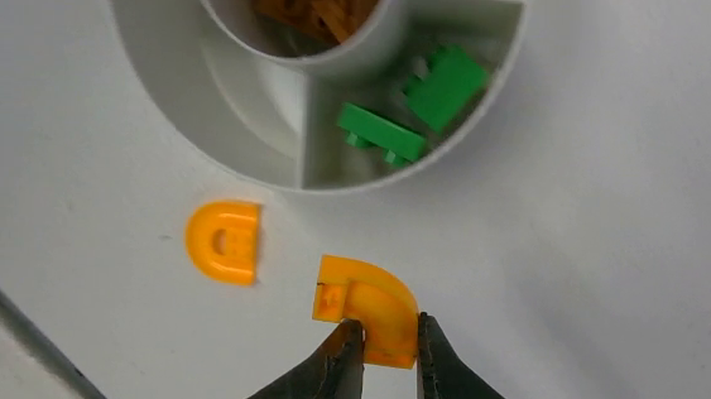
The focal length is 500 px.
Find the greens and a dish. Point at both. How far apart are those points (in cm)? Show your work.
Greens: at (423, 97), depth ≈ 21.0 cm
Dish: at (172, 97), depth ≈ 19.2 cm
Gap across the image ≈ 9.8 cm
Depth gap = 21.0 − 19.2 = 1.8 cm
Straight-line distance = √(gap across the image² + depth gap²) = √(9.8² + 1.8²) = 10.0 cm
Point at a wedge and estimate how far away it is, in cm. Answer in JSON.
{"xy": [239, 244], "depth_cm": 28.5}
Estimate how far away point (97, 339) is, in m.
0.31
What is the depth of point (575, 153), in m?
0.27
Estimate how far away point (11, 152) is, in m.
0.28
